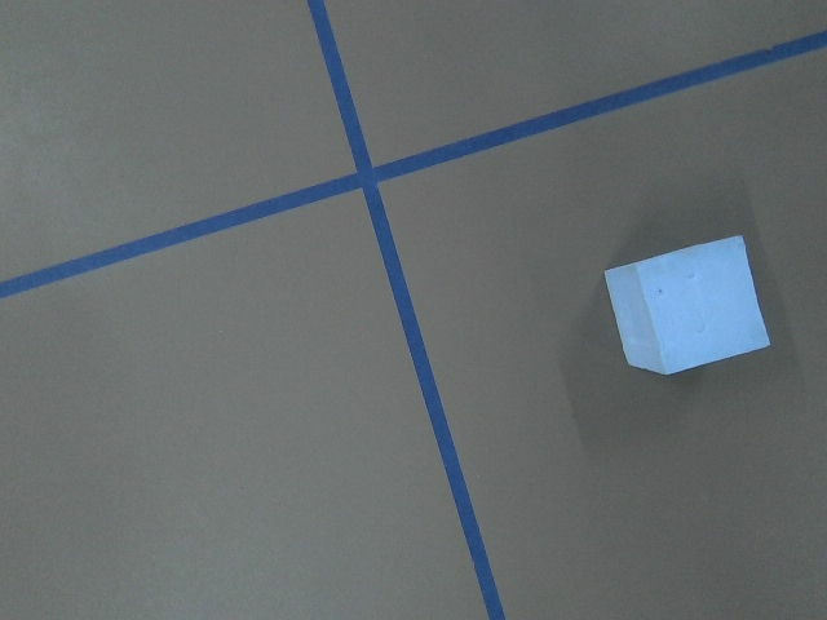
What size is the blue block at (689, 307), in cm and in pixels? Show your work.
Physical size ≈ 7.9 cm
Edges: (617, 326), (754, 290)
Size in pixels = √((754 − 617)² + (326 − 290)²) = 142 px
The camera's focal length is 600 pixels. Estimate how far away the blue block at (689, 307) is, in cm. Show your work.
Distance = focal length × physical size ÷ size in pixels = 600 × 7.9 ÷ 142 = 33.4 cm
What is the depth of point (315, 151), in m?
0.385
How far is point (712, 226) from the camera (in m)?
0.383
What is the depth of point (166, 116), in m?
0.385
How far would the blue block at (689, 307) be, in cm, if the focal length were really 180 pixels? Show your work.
Distance = focal length × physical size ÷ size in pixels = 180 × 7.9 ÷ 142 = 10.0 cm
